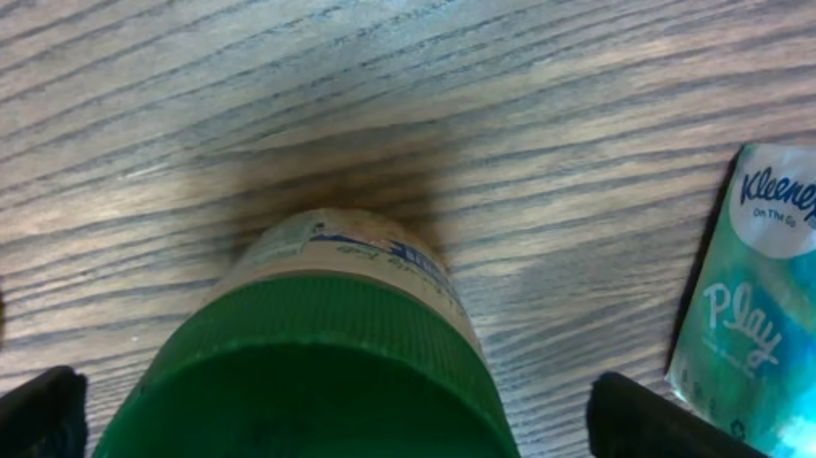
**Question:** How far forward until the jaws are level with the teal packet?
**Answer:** 19 millimeters

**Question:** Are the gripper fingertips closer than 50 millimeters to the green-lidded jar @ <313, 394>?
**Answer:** Yes

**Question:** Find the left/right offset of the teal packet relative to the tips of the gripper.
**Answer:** 94 millimeters right

